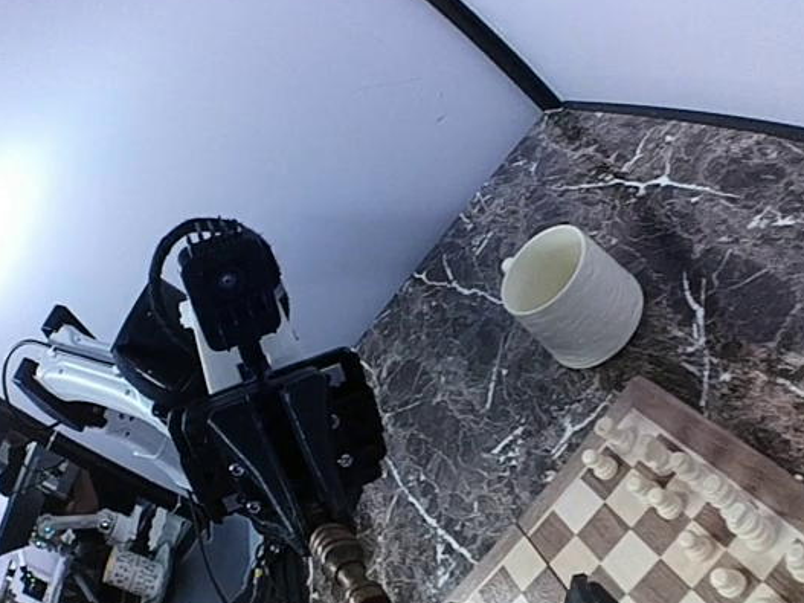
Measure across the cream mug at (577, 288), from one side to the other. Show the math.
Physical size ≈ 9.0 cm
Opposite edges: (533, 334), (610, 256)
Apparent size = √((610 - 533)² + (334 - 256)²) = 110 px
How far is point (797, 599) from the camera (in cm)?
19.8
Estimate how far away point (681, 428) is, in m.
0.312
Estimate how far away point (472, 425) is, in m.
0.523
